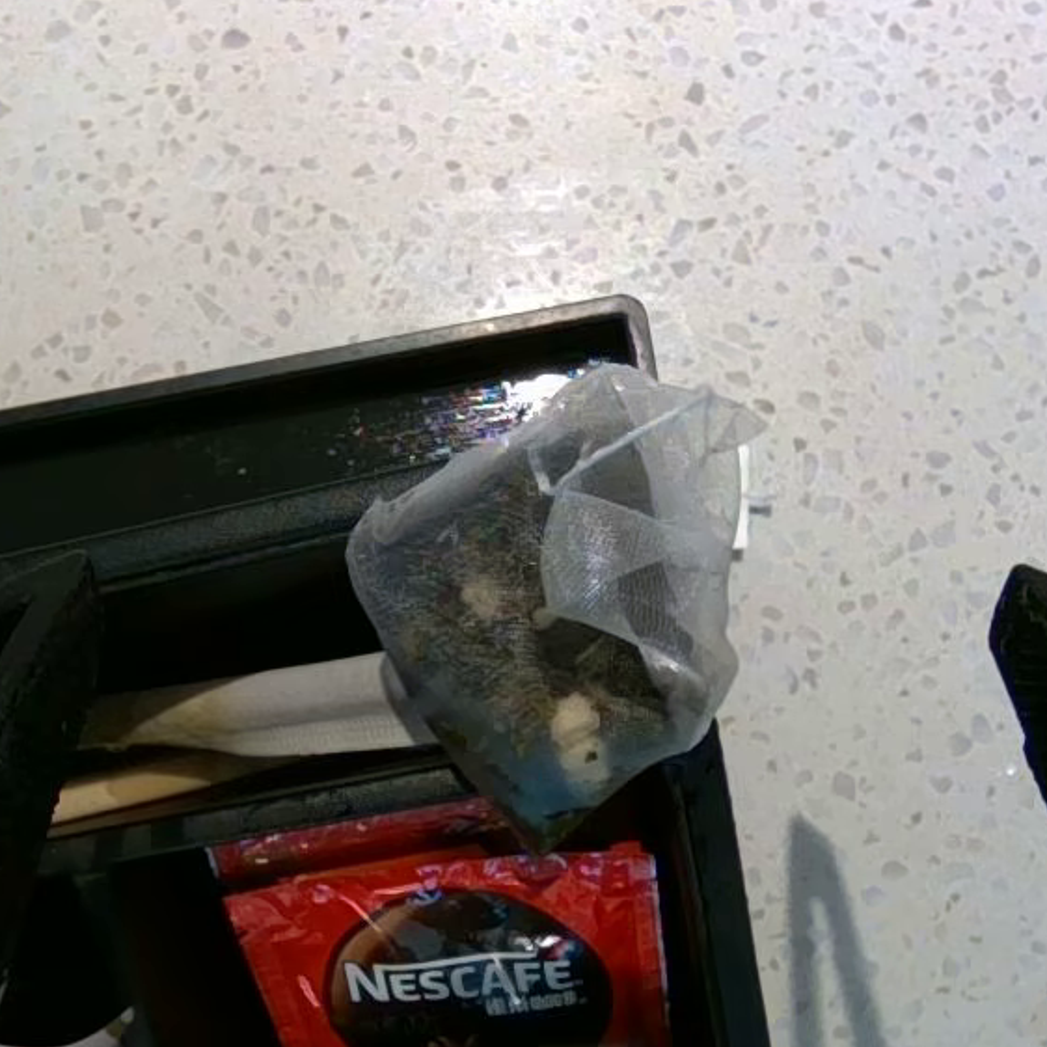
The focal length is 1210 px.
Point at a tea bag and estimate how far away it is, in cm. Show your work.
Location: (561, 600)
Endpoints: (500, 437), (694, 746)
Size in the image = √((694 − 500)² + (746 − 437)²) = 365 px
Physical size ≈ 3.9 cm
Distance from the camera = focal length × physical size / size in the image = 1210 × 3.9 / 365 = 12.9 cm
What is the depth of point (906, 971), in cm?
22.6
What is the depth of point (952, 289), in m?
0.225
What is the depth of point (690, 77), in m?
0.227
